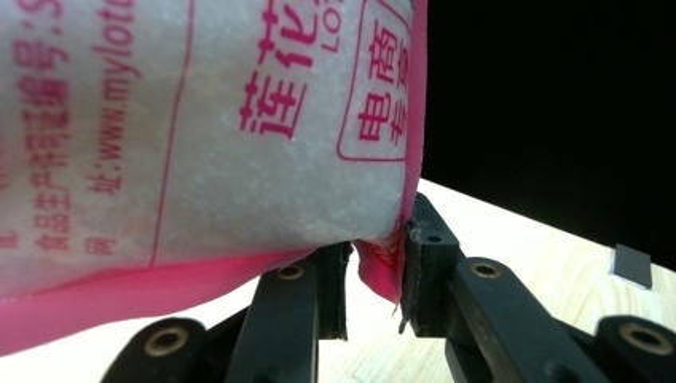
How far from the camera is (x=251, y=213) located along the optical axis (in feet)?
0.21

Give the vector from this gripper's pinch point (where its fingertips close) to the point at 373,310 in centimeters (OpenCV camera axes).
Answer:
(0.9, 5.6, 7.0)

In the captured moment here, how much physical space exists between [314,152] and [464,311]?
0.142ft

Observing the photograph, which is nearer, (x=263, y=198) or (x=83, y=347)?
(x=263, y=198)

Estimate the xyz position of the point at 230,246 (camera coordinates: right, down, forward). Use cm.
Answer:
(-2.0, 1.0, 6.6)

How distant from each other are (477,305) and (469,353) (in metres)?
0.01

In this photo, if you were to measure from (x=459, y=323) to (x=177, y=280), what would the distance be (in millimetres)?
58

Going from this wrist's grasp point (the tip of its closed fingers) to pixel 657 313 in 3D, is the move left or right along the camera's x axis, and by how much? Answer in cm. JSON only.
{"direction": "right", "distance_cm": 17.6}

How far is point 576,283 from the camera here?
21.7 cm

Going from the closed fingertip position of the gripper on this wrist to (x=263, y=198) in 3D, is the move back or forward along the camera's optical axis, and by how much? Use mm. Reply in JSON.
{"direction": "back", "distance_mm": 50}

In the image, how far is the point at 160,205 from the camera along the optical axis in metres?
0.06

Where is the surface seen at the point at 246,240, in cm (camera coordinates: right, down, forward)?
(-1.7, 0.9, 6.6)

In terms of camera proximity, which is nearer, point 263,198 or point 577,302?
point 263,198

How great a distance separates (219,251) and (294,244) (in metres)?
0.01

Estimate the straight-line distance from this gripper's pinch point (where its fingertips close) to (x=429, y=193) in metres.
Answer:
0.20

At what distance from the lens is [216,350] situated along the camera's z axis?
0.200 feet

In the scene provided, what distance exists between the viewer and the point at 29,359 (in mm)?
142

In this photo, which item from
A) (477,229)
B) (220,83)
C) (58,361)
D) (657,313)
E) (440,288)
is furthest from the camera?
(477,229)

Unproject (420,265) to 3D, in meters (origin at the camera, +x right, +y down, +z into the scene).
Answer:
(0.018, 0.016, 0.077)

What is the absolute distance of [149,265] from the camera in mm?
60

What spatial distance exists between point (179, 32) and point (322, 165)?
32 mm

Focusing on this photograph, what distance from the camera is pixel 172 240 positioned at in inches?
2.38

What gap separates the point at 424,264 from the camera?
77 mm

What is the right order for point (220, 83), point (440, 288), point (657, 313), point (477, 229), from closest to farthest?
point (220, 83) → point (440, 288) → point (657, 313) → point (477, 229)

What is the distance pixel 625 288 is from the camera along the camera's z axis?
0.713ft

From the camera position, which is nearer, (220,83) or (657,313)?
(220,83)
